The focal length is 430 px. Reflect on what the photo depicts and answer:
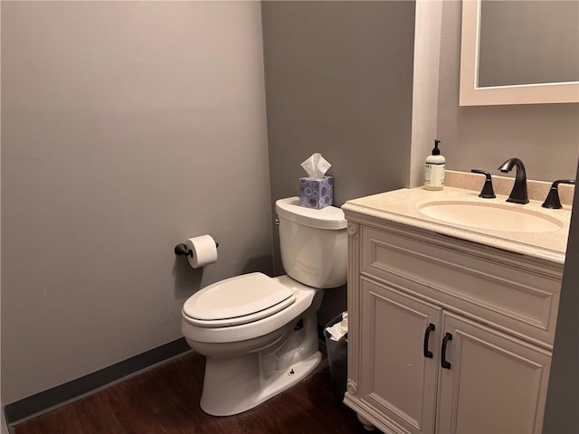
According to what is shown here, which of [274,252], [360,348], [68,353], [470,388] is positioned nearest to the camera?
[470,388]

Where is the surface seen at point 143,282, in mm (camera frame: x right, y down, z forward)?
(-663, 297, 1956)

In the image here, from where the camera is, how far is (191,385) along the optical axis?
6.32 ft

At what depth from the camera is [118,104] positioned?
5.75 ft

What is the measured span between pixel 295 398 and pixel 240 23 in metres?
1.71

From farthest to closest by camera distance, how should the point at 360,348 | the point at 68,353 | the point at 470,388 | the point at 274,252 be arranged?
1. the point at 274,252
2. the point at 68,353
3. the point at 360,348
4. the point at 470,388

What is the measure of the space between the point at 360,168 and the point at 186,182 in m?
0.80

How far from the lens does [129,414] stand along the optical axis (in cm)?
176

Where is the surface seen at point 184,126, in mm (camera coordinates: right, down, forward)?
(-474, -409, 1941)

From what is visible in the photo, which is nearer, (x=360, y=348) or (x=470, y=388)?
(x=470, y=388)

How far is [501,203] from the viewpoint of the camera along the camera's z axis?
4.56ft

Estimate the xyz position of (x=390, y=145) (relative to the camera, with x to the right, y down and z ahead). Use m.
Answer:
(0.39, -0.28, 1.67)

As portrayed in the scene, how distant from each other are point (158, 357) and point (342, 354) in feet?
3.05

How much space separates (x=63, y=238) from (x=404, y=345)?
135 cm

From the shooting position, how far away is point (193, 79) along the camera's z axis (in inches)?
76.0

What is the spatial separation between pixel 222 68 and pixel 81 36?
0.61m

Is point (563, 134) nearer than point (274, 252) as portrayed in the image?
Yes

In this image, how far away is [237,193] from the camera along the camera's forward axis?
2.19 meters

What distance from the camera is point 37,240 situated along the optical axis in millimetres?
1664

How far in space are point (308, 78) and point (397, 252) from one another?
101 centimetres

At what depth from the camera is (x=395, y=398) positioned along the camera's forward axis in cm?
141

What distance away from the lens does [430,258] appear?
119cm

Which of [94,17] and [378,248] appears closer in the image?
[378,248]
